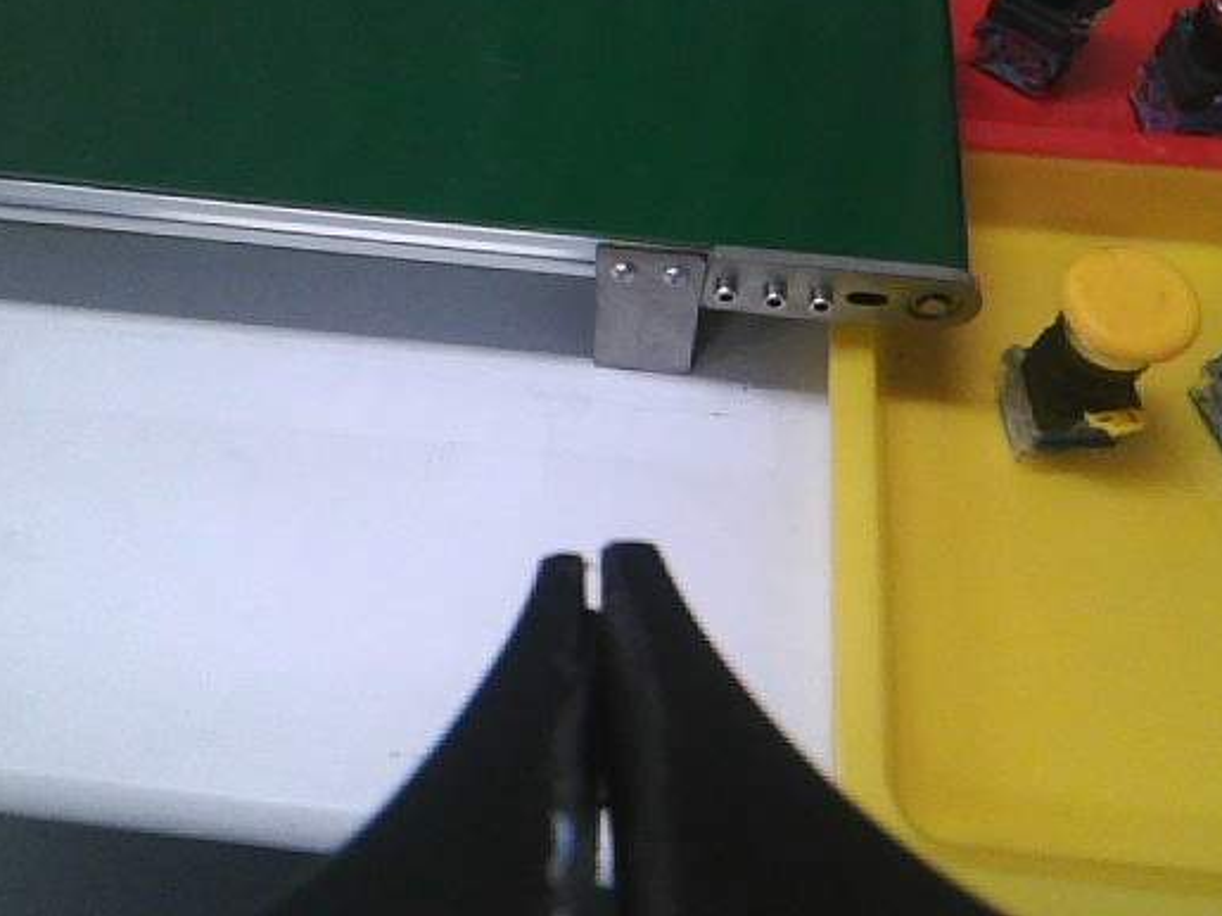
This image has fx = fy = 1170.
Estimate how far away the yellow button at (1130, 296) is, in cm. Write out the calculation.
True size ≈ 3.5 cm
Edge pixels: (1130, 250), (1130, 369)
Size in pixels = 369 - 250 = 119 px
Distance from the camera = focal length × true size / size in pixels = 1170 × 3.5 / 119 = 34.4 cm
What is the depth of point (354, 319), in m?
0.410
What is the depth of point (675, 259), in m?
0.344
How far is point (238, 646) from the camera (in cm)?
34.9
